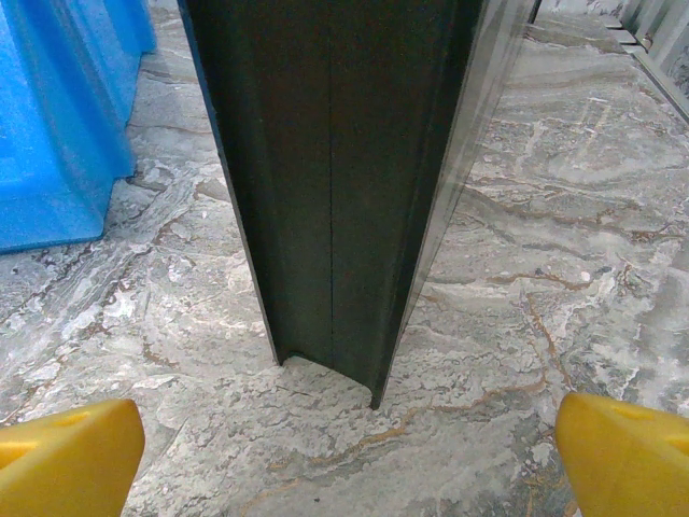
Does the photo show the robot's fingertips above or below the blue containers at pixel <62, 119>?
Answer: below
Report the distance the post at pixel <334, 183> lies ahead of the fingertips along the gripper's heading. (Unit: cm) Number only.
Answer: 1
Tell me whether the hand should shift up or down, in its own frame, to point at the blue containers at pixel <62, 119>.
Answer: up
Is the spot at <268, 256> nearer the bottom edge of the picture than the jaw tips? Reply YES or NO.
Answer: NO
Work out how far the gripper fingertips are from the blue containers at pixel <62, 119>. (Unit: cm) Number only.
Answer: 15
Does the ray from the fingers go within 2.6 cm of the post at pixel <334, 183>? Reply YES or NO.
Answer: NO
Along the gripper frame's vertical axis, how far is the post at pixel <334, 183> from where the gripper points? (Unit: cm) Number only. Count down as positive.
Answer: -5
